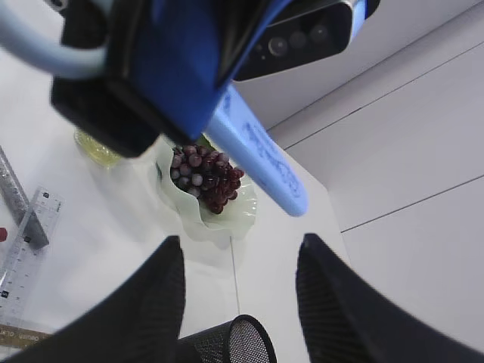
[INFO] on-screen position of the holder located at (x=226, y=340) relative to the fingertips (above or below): below
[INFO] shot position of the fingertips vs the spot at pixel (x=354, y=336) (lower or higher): higher
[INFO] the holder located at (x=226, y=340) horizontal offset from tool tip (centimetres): 1.1 left
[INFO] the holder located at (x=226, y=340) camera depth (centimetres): 34.6
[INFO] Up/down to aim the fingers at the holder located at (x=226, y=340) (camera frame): down
